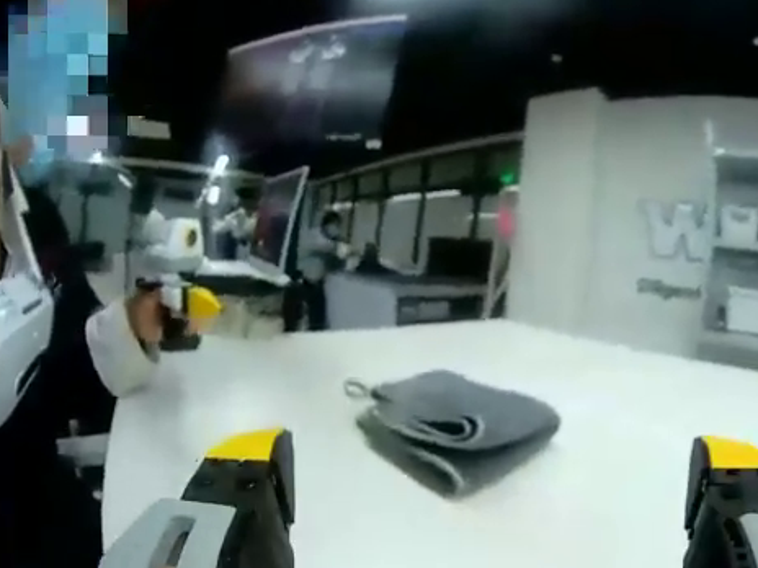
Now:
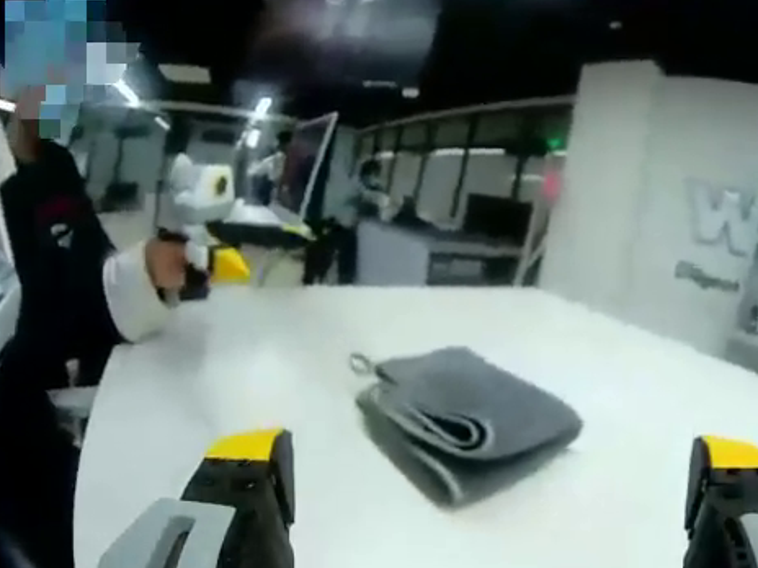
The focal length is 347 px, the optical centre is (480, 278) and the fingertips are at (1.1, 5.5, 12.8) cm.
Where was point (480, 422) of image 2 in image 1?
[472, 417]
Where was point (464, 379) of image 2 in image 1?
[450, 392]
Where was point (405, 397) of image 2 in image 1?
[401, 410]
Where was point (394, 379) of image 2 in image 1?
[389, 398]
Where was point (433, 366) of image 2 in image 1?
[420, 385]
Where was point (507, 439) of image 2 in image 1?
[496, 432]
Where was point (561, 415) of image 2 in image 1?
[541, 411]
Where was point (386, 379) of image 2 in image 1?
[381, 399]
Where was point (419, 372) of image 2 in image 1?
[409, 391]
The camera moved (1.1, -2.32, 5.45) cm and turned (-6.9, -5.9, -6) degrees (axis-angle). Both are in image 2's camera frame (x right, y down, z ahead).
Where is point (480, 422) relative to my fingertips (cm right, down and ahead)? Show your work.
In image 1: (472, 417)
Lens distortion: small
Corrected for the turn = (472, 417) rotated by (6.9, 5.9, 6) degrees = (496, 371)
Shift in y = 371 - 422 = -51 px
Pixels from centre = 371 - 278 = 93 px
Depth = (focal length · move down - pixels from centre · move ahead) / shift = (347 · (-2.32) - 93 · 5.45) / (-51) = (-805.04 - 506.85) / (-51) = -1311.89 / (-51) = 25.7 cm
Right of the camera ≈ 0.1 cm
Down from the camera ≈ 11.3 cm
From the fingertips = (right, down, depth) - fingertips = (0.1, 11.3, 25.7) - (1.1, 5.5, 12.8) = (-1.0, 5.8, 12.9) cm
Between the fingers? no
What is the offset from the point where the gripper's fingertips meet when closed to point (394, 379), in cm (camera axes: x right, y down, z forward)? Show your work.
In image 1: (389, 398)
Lens distortion: too large to triangulate
Estimated depth ≈ 34.2 cm
Right of the camera ≈ -8.9 cm
Down from the camera ≈ 10.5 cm
From the fingertips = (right, down, depth) - fingertips = (-8.9, 10.5, 34.2) - (1.1, 5.5, 12.8) = (-10.0, 5.0, 21.4) cm
Between the fingers? no
